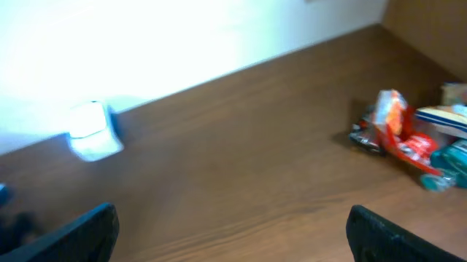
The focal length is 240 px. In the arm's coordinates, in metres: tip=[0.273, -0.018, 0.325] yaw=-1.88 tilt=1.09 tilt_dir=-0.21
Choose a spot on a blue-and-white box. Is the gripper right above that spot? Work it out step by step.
Blue-and-white box: at (449, 117)
Where the gripper would land: below the picture
Error right in the picture ~ 0.295 m
Error up in the picture ~ 0.207 m
Picture right, in the arm's axes = (cos(yaw), sin(yaw)) = (cos(-1.88), sin(-1.88)) = (-0.304, -0.953)
Picture up, in the arm's axes = (-sin(yaw), cos(yaw)) = (0.953, -0.304)
Move = error right * picture right + error up * picture up = 0.295 * (-0.304, -0.953) + 0.207 * (0.953, -0.304) = (0.108, -0.344) m
Goal = tip + move = (0.273, -0.018) + (0.108, -0.344) = (0.381, -0.362) m
Length of the move = sqrt(0.108**2 + (-0.344)**2) = 0.361 m
Lined up (within 0.02 m)? 0.361 >= 0.02, so no
